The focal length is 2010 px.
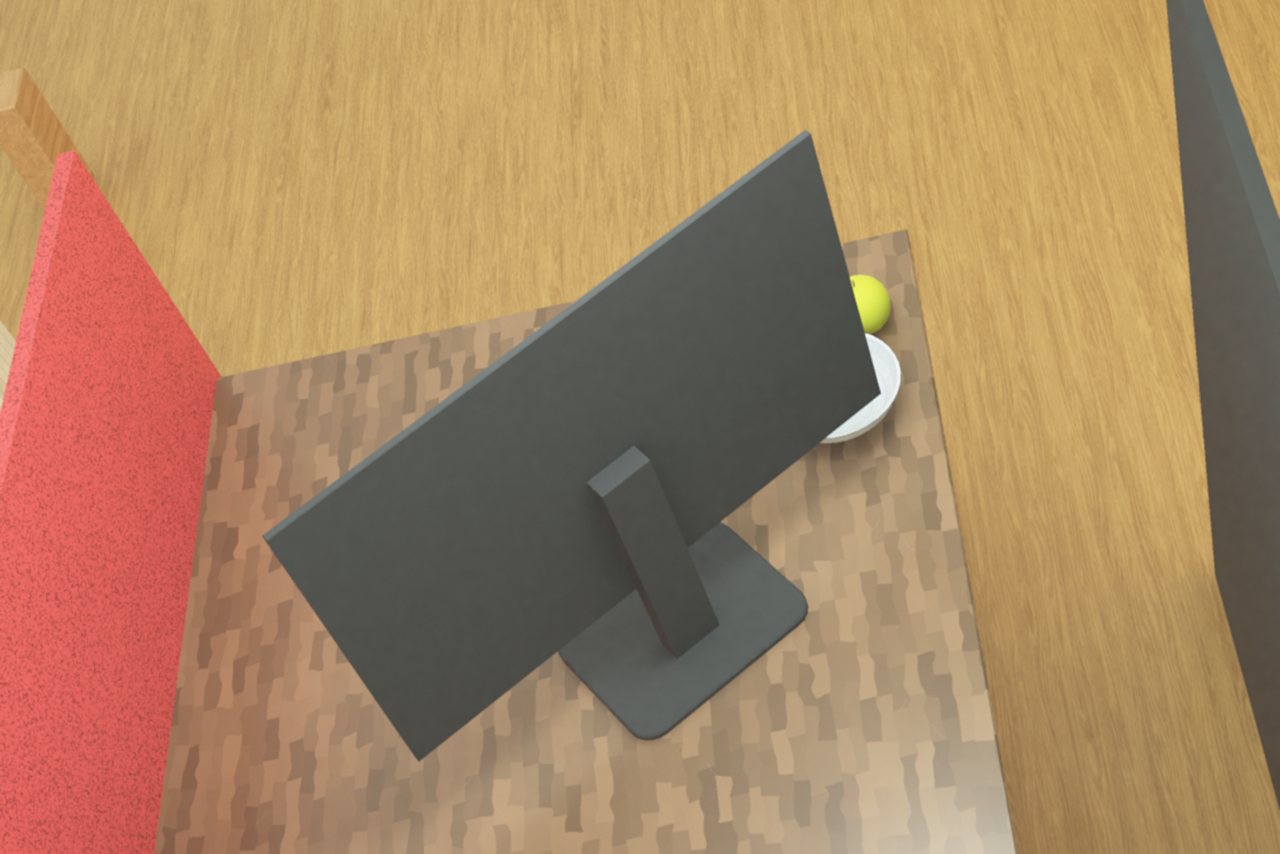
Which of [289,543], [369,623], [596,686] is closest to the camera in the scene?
[289,543]

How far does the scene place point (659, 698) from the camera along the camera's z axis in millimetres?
1961

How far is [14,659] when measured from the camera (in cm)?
182.1

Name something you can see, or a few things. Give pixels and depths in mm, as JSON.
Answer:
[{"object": "monitor", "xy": [602, 479], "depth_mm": 1797}]

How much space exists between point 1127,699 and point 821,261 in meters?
1.17

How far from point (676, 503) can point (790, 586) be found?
180 millimetres

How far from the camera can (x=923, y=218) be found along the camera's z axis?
11.226ft

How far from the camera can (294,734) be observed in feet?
6.77

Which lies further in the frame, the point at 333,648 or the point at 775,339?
the point at 333,648

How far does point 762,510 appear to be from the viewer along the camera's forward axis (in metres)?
2.08

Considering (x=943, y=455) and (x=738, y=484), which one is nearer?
(x=738, y=484)

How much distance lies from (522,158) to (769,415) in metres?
1.98

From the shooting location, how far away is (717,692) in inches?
77.03

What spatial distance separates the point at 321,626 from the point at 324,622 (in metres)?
0.46

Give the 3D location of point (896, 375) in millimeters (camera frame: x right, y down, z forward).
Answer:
(268, -54, 2102)

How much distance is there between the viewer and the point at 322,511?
1.62 metres

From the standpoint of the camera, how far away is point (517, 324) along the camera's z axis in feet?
7.71

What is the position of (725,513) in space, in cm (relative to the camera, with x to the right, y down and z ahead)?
(8.3, 8.4, 195.0)
